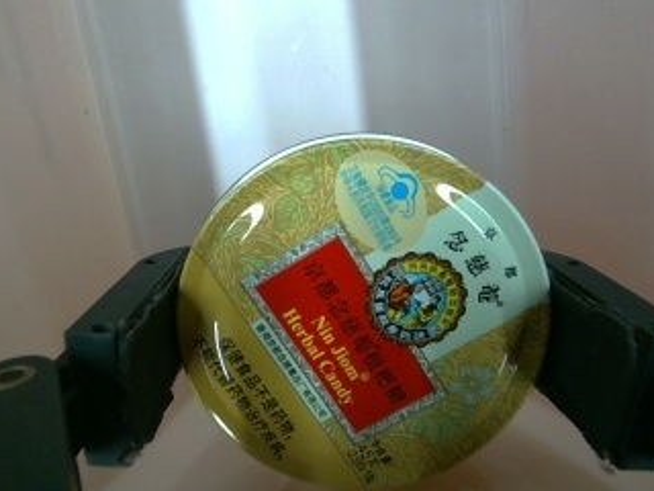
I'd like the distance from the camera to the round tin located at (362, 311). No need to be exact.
It's 7 cm away.
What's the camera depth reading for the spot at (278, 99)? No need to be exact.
About 16 cm from the camera.
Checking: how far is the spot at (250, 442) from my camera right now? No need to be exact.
I'd say 8 cm.
